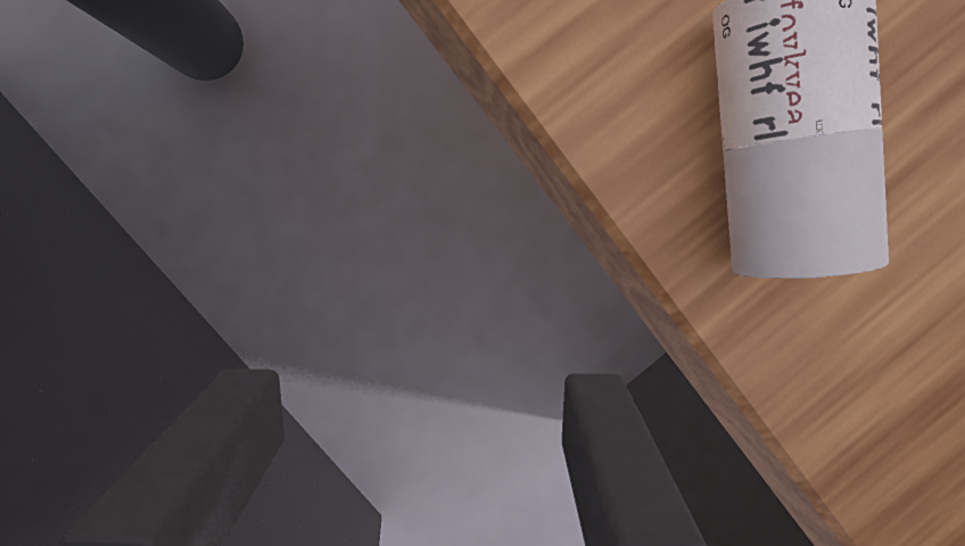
Sideways adjustment for the battery located at (801, 137) in inches? Leave out the unit. Positive means right.
Answer:
+2.5
Sideways adjustment for the point at (723, 374) in inches? Leave out the unit. Use signs: + is right.
Answer:
+2.5
Sideways adjustment for the point at (693, 340) in inches? Leave out the unit. Use signs: + is right.
Answer:
+2.2
